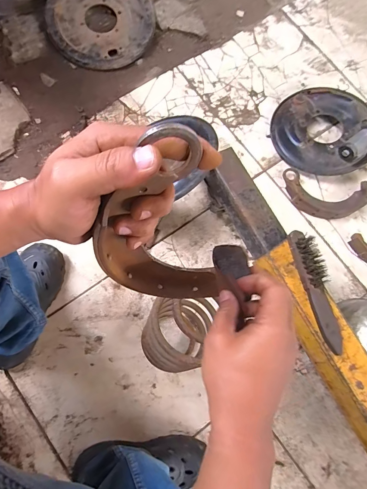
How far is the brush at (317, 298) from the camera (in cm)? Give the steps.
Opposite edges: (294, 231), (341, 355)
Real span across the view ≈ 24.5 cm
Span in pixels = sqrt((341 - 294)^2 + (355 - 231)^2) = 133 px
Focal length ≈ 310 px
Depth = focal length * real span / span in pixels = 310 * 24.5 / 133 = 57.1 cm
